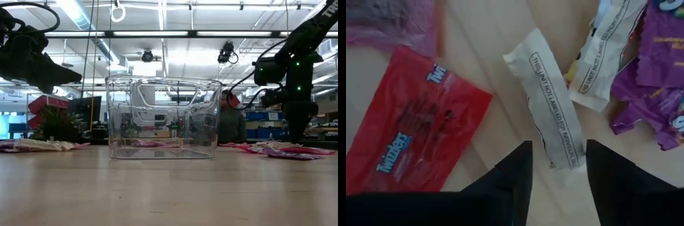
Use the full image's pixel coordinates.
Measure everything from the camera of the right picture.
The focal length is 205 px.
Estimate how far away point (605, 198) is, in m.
0.078
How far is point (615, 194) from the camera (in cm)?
7.1
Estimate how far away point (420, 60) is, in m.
0.107
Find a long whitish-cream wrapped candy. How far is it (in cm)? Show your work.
Position in the image: (549, 110)
Opposite edges: (522, 42), (577, 168)
Span in pixels = √((577 − 522)² + (168 − 42)²) = 137 px
True span ≈ 7.0 cm
Depth = focal length × true span / span in pixels = 205 × 7.0 / 137 = 10.5 cm
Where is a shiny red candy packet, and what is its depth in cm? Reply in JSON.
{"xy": [415, 135], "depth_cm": 11.1}
